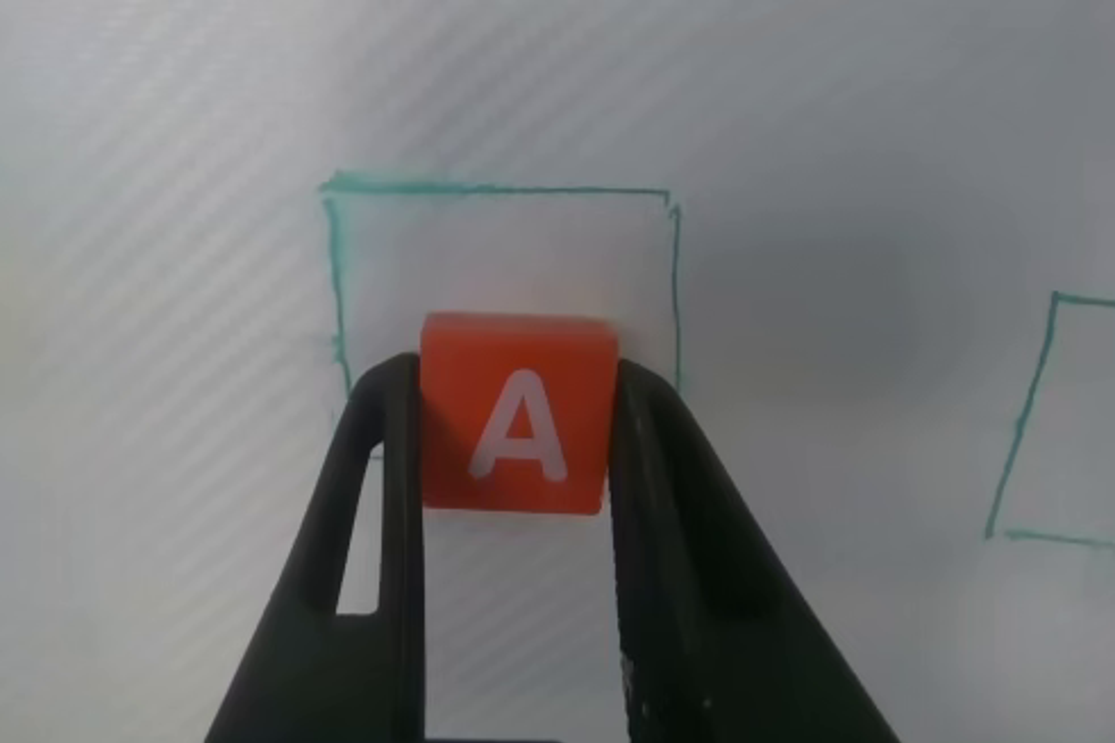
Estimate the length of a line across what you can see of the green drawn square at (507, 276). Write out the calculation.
Actual size ≈ 5.7 cm
Opposite edges: (333, 278), (676, 276)
Size in the image = √((676 - 333)² + (278 - 276)²) = 343 px
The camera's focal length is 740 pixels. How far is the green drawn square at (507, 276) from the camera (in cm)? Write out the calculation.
Depth = focal length · actual size / size in the image = 740 · 5.7 / 343 = 12.3 cm
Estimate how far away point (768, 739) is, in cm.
6.7
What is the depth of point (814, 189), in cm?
11.8
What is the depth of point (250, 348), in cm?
12.7
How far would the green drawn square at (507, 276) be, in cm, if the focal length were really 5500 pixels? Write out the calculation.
Depth = focal length · actual size / size in the image = 5500 · 5.7 / 343 = 91.4 cm
